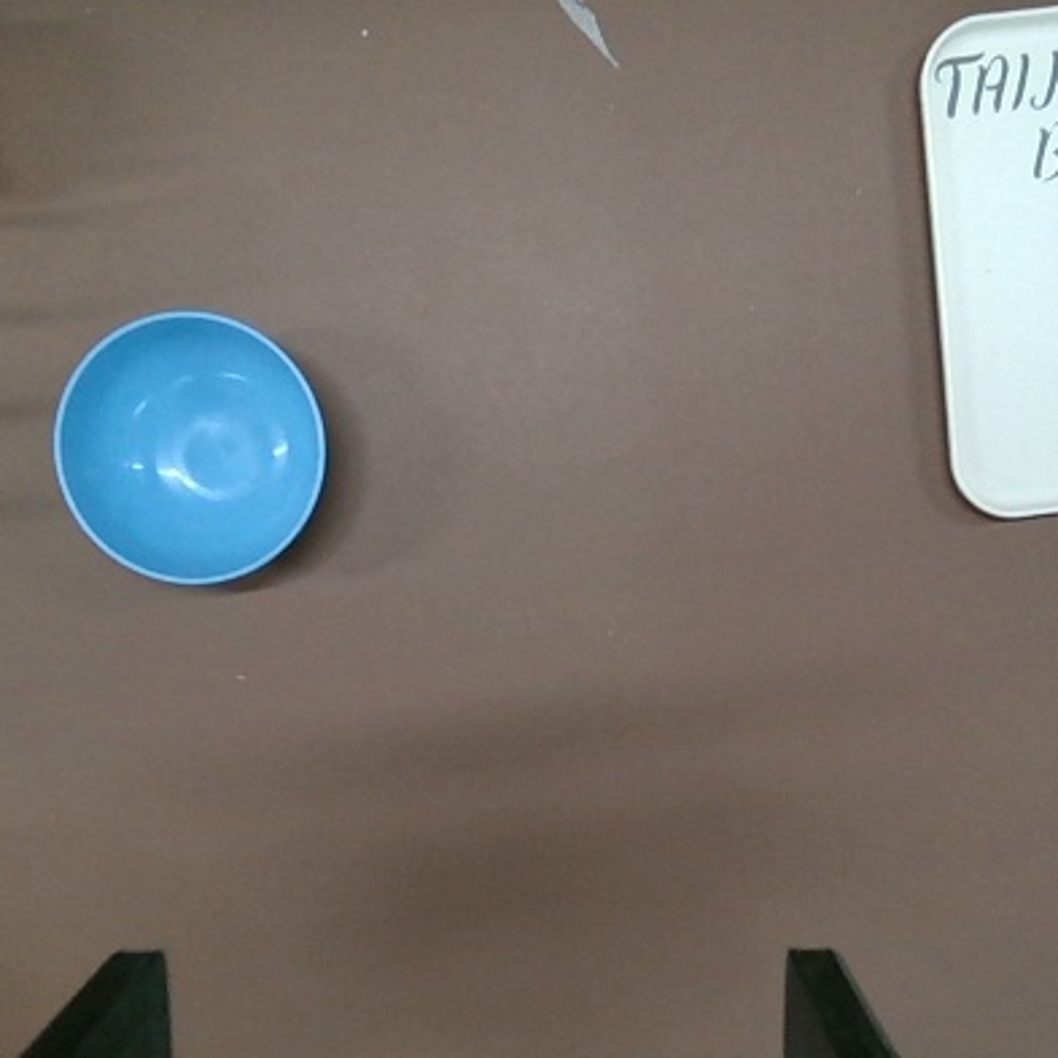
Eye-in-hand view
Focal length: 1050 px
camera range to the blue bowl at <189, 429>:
0.554 m.
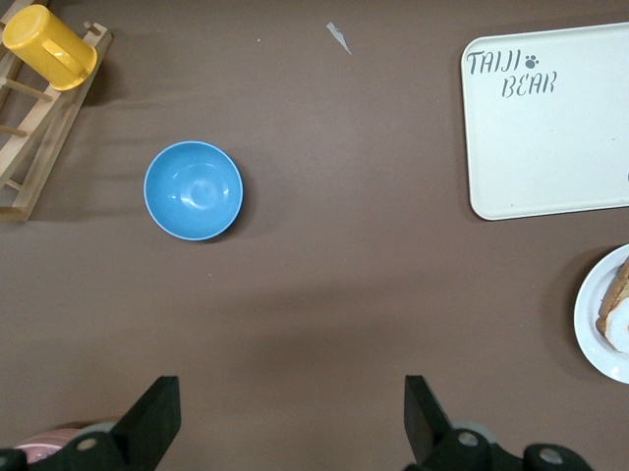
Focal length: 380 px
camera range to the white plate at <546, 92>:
0.558 m.
